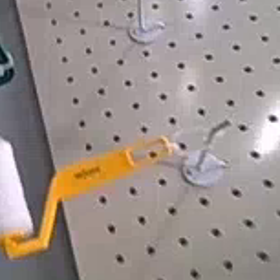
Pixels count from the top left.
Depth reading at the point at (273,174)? The distance between the lens and the point at (273,174) is 37.6 centimeters.
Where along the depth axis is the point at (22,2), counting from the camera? Relative to the camera, the point at (22,2) sits at a depth of 49.2 centimeters.
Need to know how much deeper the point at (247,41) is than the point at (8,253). The point at (247,41) sits deeper in the scene than the point at (8,253), by 17.8 centimeters.
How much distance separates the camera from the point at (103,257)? The distance between the lens and the point at (103,257) is 35.1 centimeters.
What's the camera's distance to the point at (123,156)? The camera depth at the point at (123,156) is 30.0 centimeters.
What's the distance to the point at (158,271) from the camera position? The distance from the camera to the point at (158,271) comes out to 34.4 centimeters.
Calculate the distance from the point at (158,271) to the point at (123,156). The vector from the point at (158,271) to the point at (123,156) has a length of 11.4 centimeters.
